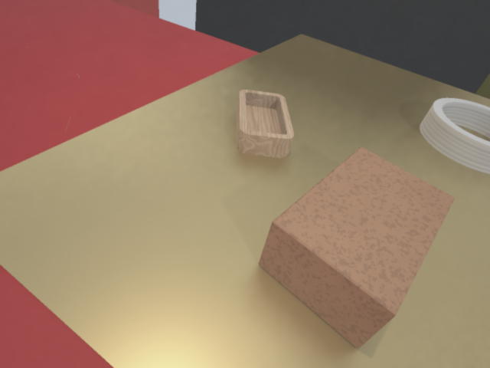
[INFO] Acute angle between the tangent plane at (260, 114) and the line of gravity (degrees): 90
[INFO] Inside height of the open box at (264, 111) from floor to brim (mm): 12
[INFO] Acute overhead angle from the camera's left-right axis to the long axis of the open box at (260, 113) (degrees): 89
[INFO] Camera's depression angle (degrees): 42
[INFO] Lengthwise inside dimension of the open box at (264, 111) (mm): 60
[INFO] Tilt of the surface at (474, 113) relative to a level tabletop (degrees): 90
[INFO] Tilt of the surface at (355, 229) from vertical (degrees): 90
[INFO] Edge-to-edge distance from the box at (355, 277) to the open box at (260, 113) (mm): 46
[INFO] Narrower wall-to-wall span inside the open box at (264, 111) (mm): 30
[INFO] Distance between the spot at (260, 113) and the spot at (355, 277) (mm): 179
